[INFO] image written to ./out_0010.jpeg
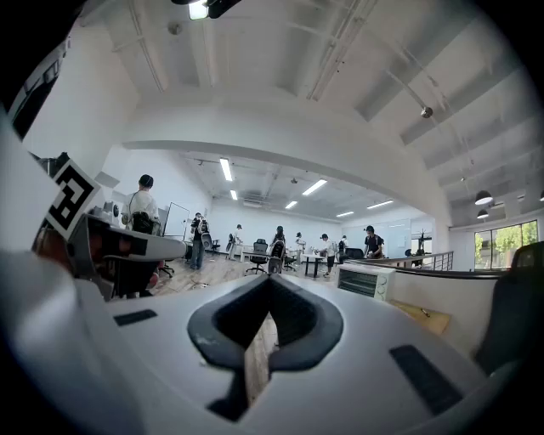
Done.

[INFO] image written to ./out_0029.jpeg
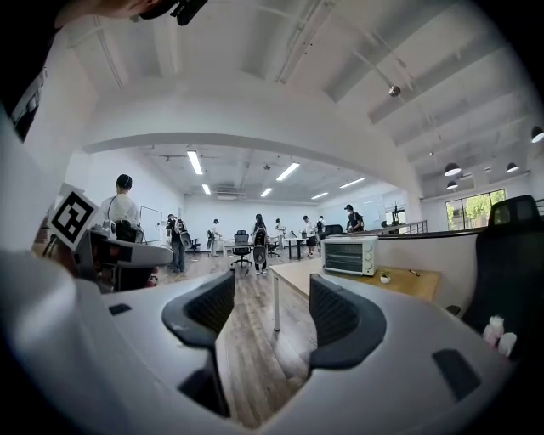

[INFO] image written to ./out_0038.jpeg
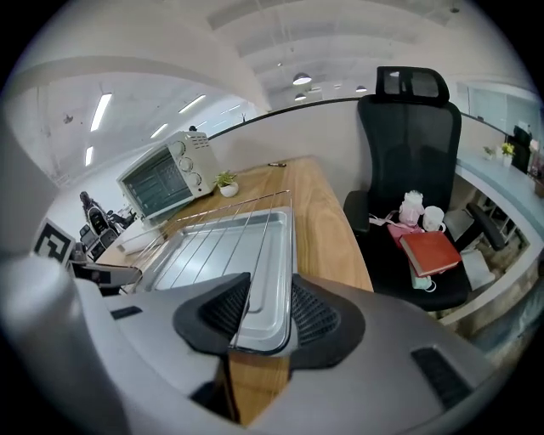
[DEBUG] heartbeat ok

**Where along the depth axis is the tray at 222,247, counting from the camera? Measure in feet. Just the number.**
0.7

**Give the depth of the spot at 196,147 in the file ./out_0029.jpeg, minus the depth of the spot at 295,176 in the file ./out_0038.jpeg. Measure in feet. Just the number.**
8.0

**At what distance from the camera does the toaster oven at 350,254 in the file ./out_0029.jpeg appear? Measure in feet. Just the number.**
2.8

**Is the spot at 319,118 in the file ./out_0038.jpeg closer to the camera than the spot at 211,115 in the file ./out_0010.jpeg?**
Yep.

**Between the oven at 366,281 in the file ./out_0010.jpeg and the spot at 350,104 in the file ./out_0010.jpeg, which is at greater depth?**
spot at 350,104 in the file ./out_0010.jpeg

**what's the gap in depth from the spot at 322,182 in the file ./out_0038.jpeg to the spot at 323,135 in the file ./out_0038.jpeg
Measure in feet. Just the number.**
0.7

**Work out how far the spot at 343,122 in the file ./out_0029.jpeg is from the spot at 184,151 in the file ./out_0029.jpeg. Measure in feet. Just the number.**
12.0

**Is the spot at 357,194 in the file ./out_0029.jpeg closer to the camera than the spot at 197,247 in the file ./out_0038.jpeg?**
Nope.

